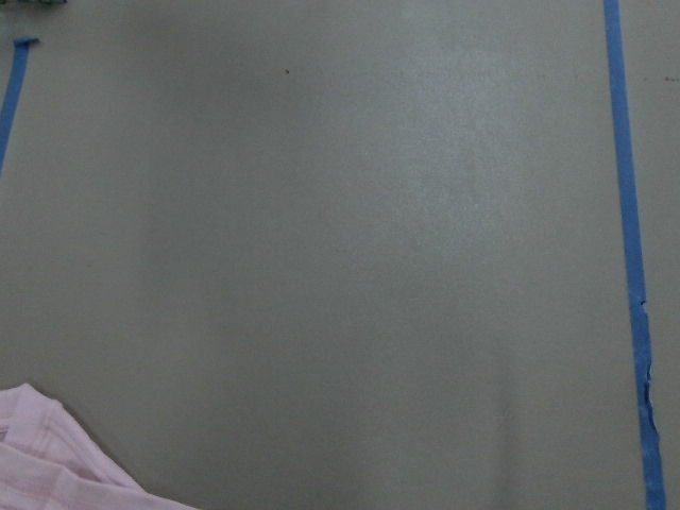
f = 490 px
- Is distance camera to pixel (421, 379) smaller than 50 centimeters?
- Yes
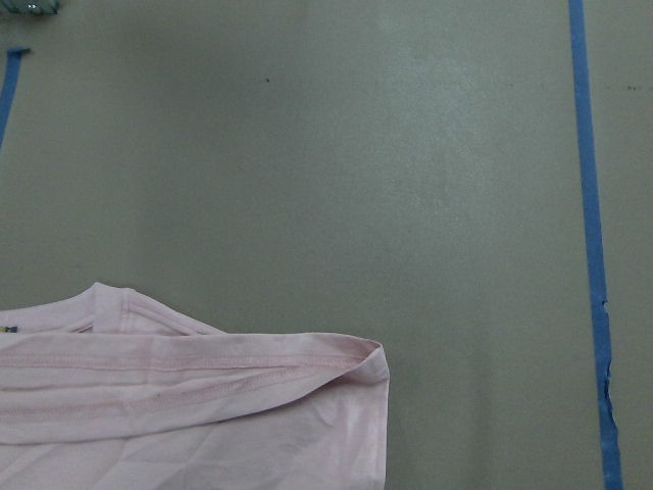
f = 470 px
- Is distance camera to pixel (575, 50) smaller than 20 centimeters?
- No
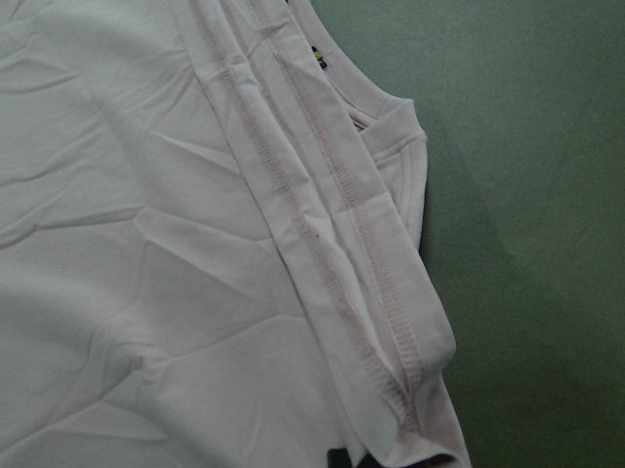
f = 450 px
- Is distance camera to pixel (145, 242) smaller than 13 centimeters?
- No
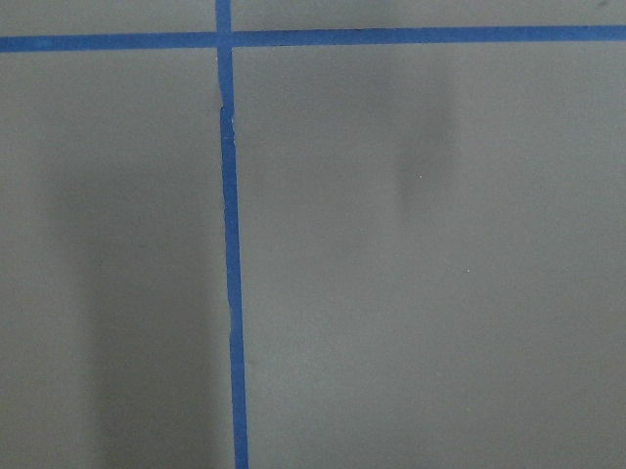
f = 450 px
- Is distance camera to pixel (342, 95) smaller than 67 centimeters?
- Yes
